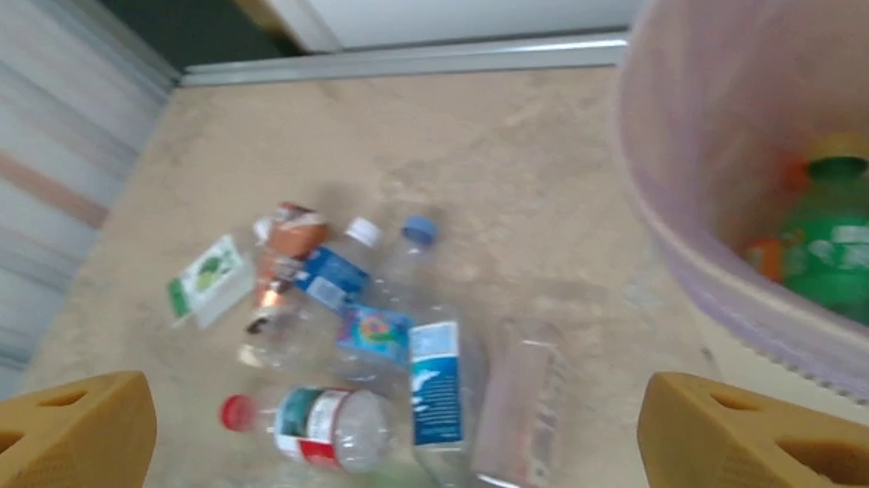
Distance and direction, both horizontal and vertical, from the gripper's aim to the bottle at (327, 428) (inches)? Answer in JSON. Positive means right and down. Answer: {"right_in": -2.1, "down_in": 11.6}
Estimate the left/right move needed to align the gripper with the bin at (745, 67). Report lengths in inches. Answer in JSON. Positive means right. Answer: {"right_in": 7.3}
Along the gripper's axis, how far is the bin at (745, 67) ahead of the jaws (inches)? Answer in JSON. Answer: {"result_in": 9.4}
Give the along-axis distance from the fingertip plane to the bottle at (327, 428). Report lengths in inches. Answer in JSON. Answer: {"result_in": 9.8}
